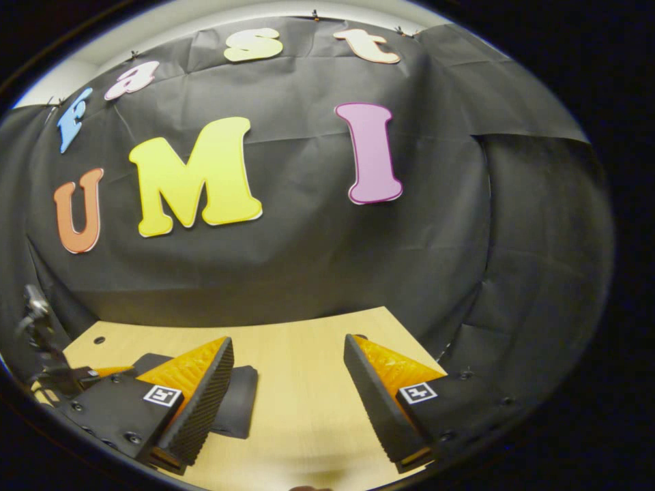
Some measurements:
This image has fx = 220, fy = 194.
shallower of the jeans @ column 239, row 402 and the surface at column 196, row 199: jeans @ column 239, row 402
